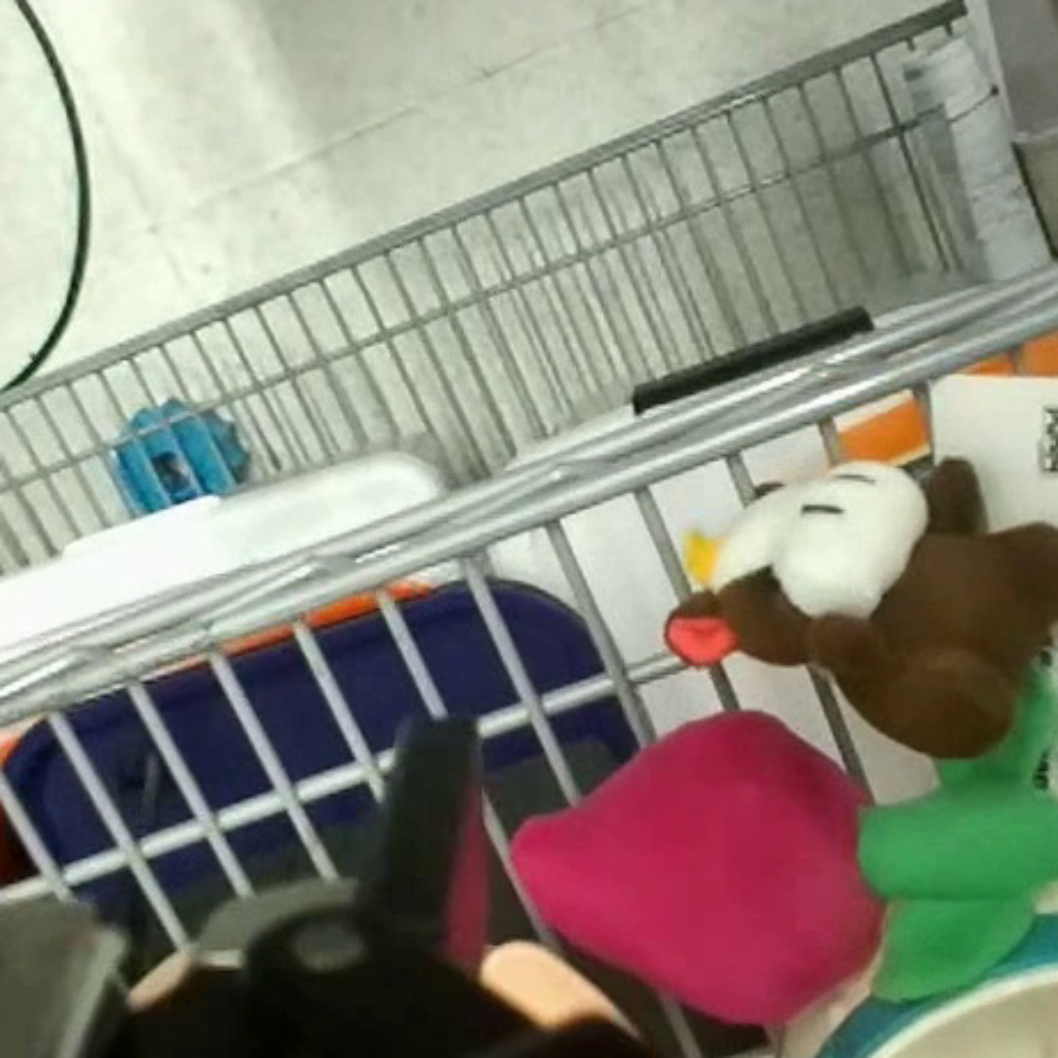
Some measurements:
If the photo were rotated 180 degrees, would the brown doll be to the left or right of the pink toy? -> left
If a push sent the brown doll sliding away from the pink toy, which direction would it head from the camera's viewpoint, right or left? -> right
